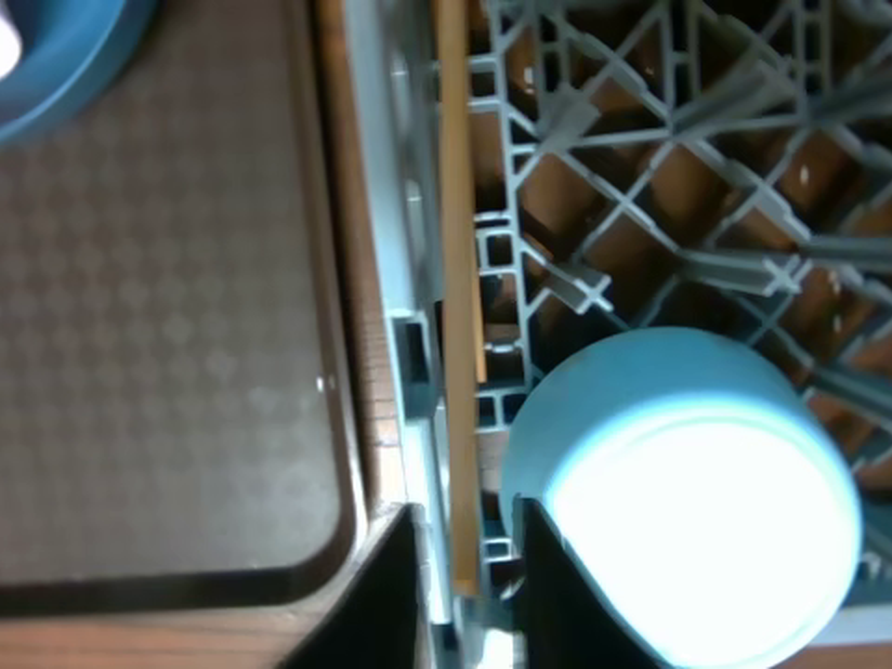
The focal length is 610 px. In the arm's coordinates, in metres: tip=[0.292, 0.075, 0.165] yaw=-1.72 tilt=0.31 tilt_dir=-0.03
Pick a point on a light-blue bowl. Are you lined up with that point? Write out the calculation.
Light-blue bowl: pixel (688, 502)
Going straight down, the gripper lands at: (474, 369)
Offset right in the picture ~ 0.064 m
Offset up in the picture ~ -0.023 m
Picture right, in the arm's axes = (cos(yaw), sin(yaw)) = (cos(-1.72), sin(-1.72)) = (-0.149, -0.989)
Picture up, in the arm's axes = (-sin(yaw), cos(yaw)) = (0.989, -0.149)
Move = offset right * picture right + offset up * picture up = 0.064 * (-0.149, -0.989) + (-0.023) * (0.989, -0.149) = (-0.032, -0.060) m
Goal = tip + move = (0.292, 0.075) + (-0.032, -0.060) = (0.260, 0.015) m
Length of the move = sqrt((-0.032)**2 + (-0.060)**2) = 0.068 m
Lined up (within 0.02 m)? 0.068 >= 0.02, so no
